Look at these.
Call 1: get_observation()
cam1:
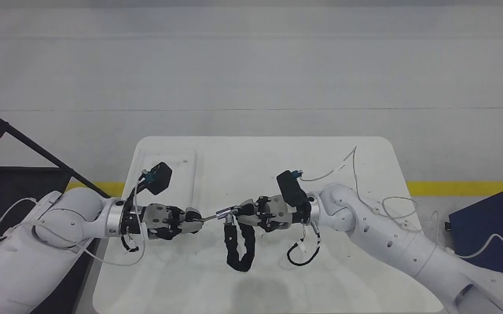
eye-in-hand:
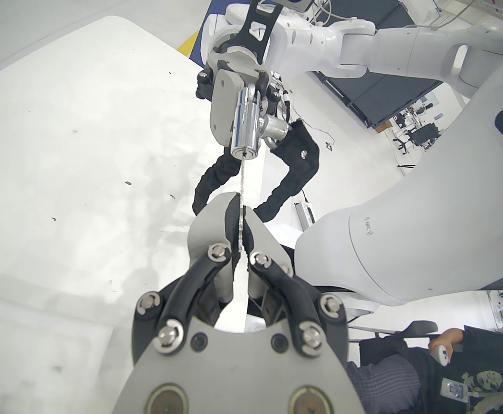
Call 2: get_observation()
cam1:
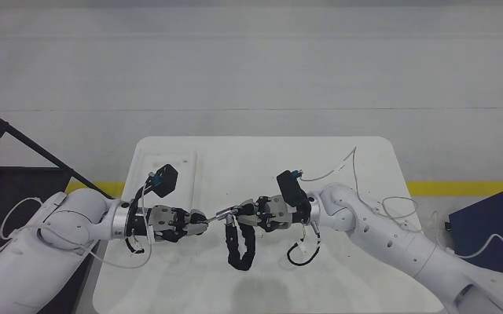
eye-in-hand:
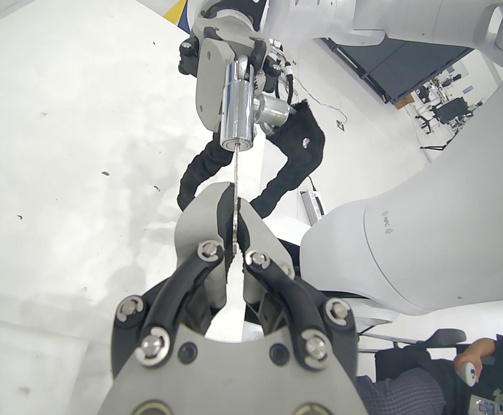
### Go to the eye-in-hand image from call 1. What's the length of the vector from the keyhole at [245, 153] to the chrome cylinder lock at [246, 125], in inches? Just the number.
0.7

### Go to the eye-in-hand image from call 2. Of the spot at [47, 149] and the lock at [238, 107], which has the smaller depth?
lock at [238, 107]

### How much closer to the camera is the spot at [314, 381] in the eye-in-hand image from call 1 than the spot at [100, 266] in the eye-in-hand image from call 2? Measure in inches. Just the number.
8.7

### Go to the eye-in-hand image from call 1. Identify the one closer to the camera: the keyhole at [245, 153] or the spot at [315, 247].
keyhole at [245, 153]

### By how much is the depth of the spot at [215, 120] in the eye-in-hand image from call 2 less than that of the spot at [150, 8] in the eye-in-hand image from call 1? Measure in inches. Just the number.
62.1

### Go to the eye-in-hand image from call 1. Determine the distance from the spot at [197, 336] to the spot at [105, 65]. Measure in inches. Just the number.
23.9

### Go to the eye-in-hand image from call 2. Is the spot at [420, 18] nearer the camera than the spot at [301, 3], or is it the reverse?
spot at [301, 3]

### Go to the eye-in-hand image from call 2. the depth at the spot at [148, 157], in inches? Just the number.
14.5

